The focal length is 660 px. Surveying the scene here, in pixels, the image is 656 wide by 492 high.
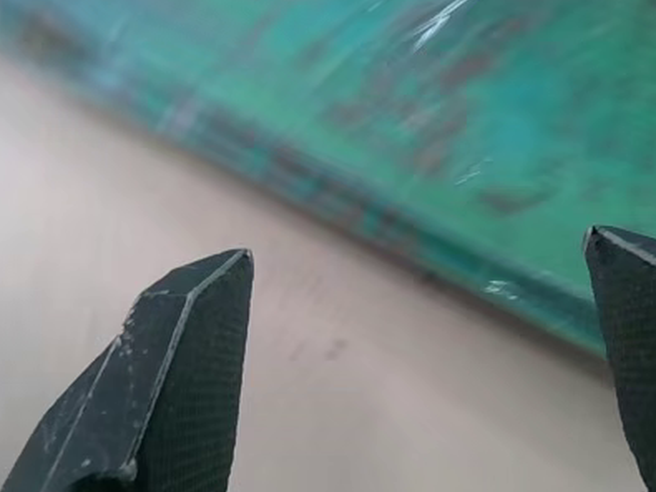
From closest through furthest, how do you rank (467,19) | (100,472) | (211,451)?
(100,472), (211,451), (467,19)

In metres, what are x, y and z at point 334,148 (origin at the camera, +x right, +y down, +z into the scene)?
(0.002, -0.026, 0.177)

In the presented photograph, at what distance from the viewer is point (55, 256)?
173 millimetres

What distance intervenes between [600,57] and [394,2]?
0.08 meters

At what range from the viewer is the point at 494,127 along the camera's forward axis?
194mm

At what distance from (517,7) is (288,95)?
11.0 centimetres

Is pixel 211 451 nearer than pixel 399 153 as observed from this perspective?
Yes

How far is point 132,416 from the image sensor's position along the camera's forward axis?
0.205ft

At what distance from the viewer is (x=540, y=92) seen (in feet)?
0.69

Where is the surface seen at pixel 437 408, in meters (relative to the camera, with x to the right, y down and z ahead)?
(0.028, 0.042, 0.169)

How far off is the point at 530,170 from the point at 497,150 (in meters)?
0.01

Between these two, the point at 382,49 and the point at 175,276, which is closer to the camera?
the point at 175,276

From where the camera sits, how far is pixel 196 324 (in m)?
0.08

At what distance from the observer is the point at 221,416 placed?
0.09m

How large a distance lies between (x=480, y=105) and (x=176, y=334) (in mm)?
153

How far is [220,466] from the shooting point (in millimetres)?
83

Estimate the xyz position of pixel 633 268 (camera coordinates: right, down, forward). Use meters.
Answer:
(0.040, 0.003, 0.084)

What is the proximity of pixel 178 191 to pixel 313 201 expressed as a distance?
0.132 feet

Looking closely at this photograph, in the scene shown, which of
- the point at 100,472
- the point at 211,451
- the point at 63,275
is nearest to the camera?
the point at 100,472

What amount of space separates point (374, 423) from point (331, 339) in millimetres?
25

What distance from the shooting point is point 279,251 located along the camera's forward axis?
0.623 ft

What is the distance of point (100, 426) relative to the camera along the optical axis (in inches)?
2.46

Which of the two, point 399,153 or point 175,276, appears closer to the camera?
point 175,276
